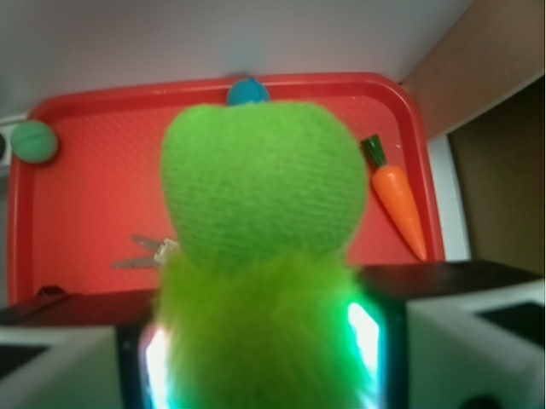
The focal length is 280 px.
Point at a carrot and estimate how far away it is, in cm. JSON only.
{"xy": [389, 179], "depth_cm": 26.3}
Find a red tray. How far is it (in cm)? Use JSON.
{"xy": [78, 204], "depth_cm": 26.7}
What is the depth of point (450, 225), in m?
0.274
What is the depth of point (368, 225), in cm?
27.1
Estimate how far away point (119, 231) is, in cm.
26.4
